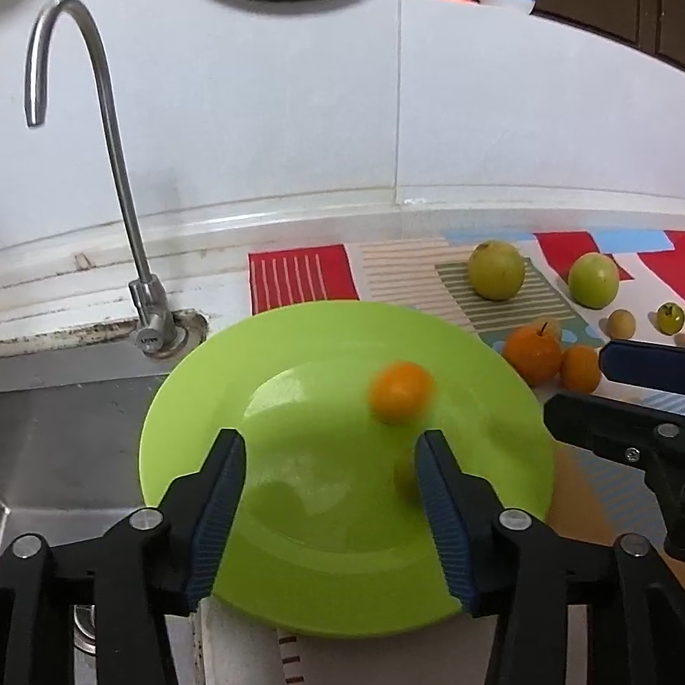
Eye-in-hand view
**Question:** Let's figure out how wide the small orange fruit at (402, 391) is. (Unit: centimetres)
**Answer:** 3.9 centimetres

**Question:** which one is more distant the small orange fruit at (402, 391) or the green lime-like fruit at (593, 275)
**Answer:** The green lime-like fruit

